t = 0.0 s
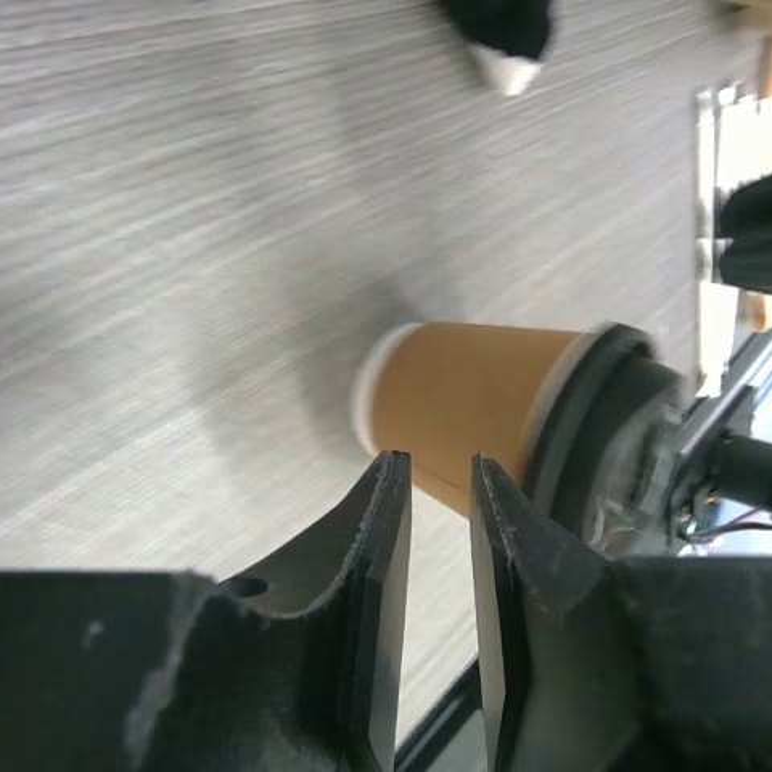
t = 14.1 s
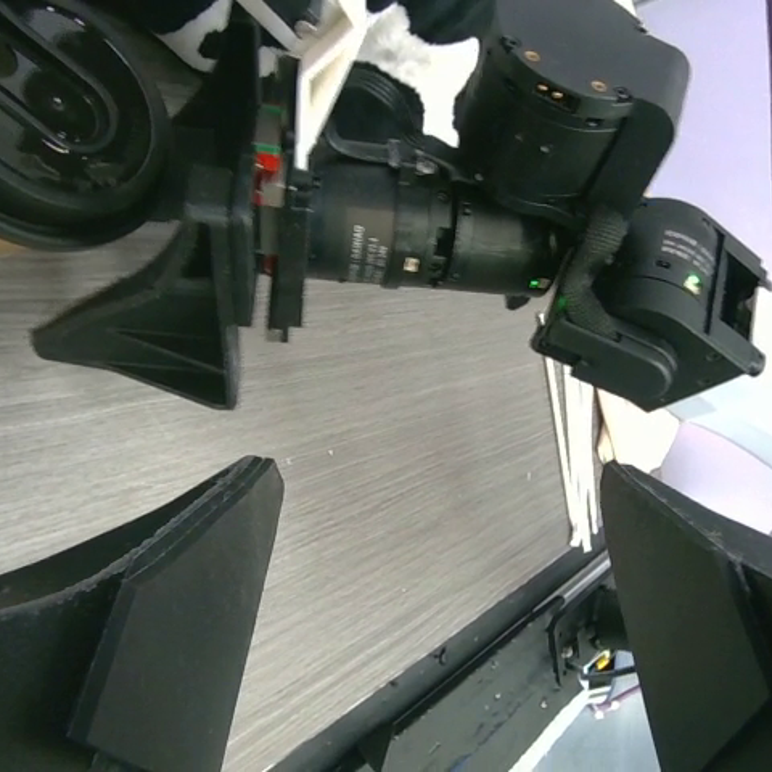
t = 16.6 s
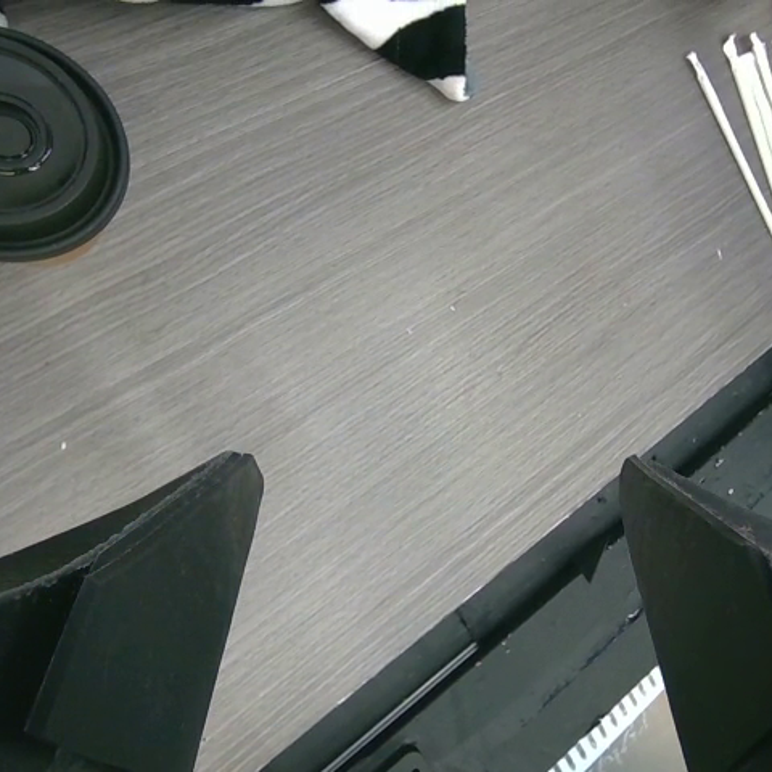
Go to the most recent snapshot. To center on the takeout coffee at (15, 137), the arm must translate left.
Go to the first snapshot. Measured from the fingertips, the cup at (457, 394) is 6.3 cm away.
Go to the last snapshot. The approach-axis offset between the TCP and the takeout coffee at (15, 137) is 14.2 cm.
